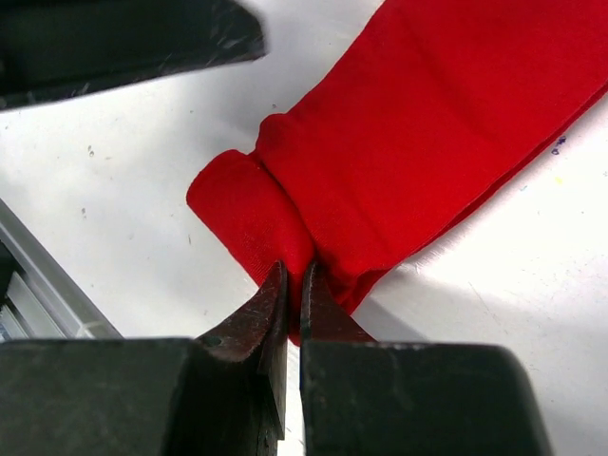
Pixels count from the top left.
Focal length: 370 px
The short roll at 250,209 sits 15.1 cm from the camera.
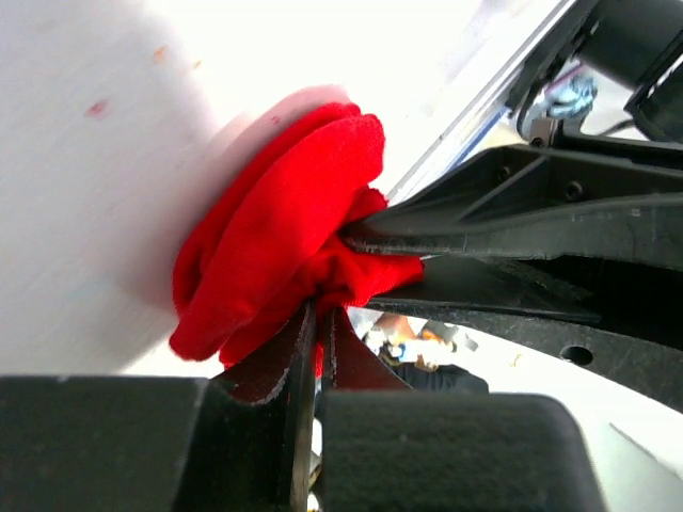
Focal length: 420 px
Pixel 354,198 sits 13.4 cm from the camera.
